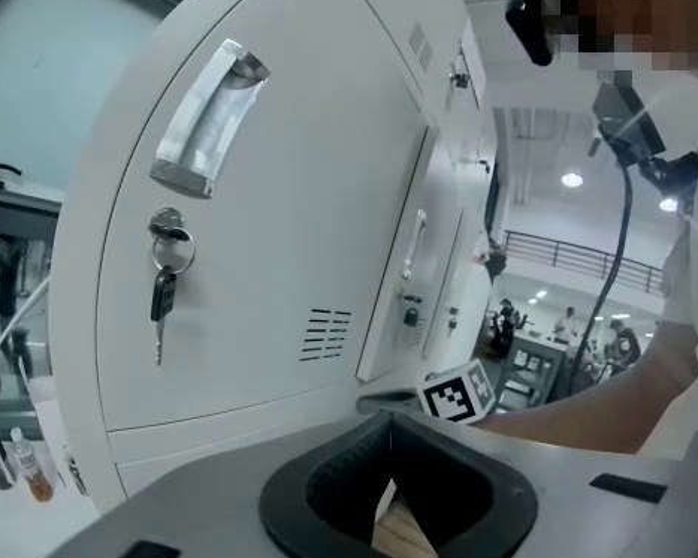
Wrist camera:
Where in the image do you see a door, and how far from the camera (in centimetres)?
[402, 281], 34.1 cm

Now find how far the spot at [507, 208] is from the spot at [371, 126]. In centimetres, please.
624.4 cm.

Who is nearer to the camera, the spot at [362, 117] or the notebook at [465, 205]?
I can't see the notebook here.

